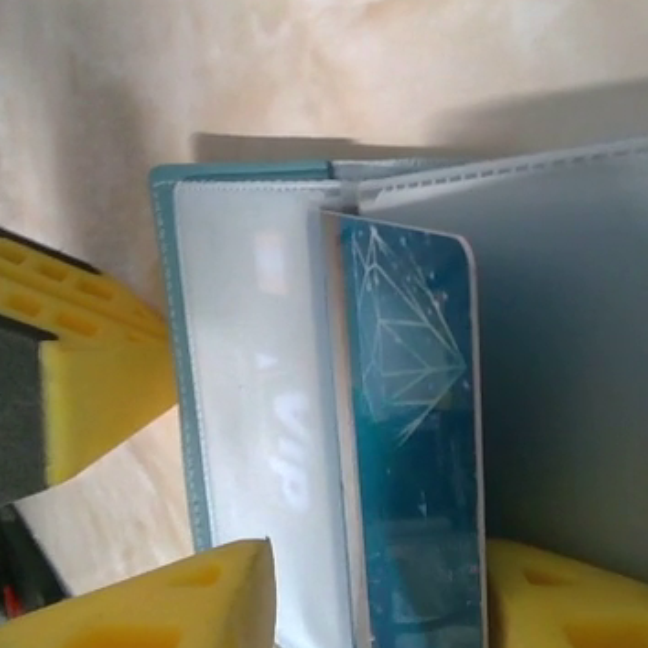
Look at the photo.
If the arm drove the camera straight at either of the teal card near (416, 442) or the white card near (264, 442) at the same speed, which would leave less time to stop before impact? -> The teal card.
If someone said the white card near (264, 442) is to the right of the teal card near (416, 442) in this photo, would they be wrong? -> Yes.
If the teal card near (416, 442) and the white card near (264, 442) were towed in a line straight toward the camera, would the teal card near (416, 442) be in front? -> Yes.
If a person described the teal card near (416, 442) as being to the left of the white card near (264, 442) here, did they get it right? -> No.
If a spotlight crossed the photo starting at the left edge, would it light the open card holder near (626, 315) before or after lighting the centre? -> After.
